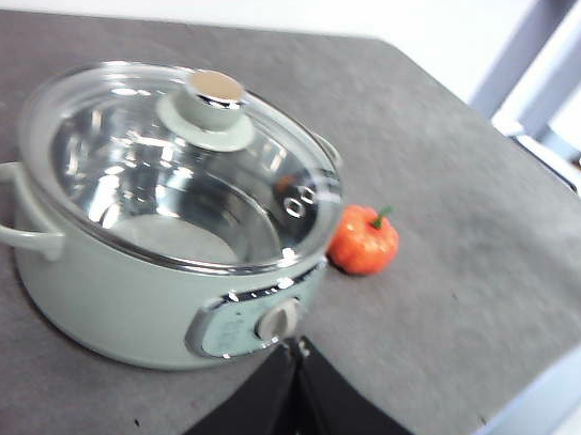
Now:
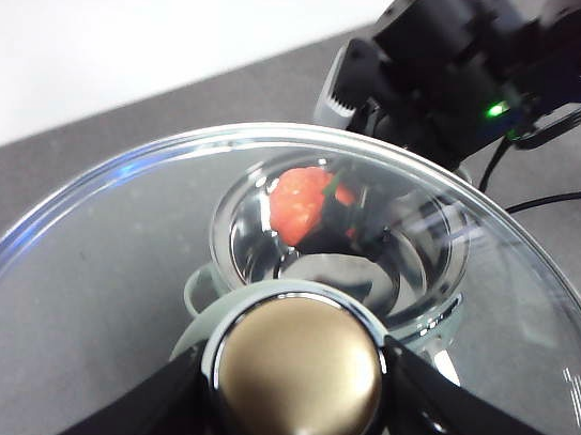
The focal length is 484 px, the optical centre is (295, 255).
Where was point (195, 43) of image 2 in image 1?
out of view
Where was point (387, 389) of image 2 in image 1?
on the gripper
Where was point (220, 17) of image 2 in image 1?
out of view
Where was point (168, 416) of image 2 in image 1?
on the gripper
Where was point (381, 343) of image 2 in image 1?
moved
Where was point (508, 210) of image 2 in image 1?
hidden
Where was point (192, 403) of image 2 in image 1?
on the gripper
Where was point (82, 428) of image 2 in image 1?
on the gripper
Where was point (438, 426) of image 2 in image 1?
on the gripper
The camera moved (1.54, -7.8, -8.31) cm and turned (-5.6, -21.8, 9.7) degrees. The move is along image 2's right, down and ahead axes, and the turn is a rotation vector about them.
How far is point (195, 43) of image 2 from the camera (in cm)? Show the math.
Same point in image 1: out of view, so can't triangulate
Depth by eye ≈ 79.1 cm
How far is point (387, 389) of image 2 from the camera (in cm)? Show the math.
Same point in image 1: it moves with the camera, so can't triangulate
Depth by eye ≈ 11.3 cm
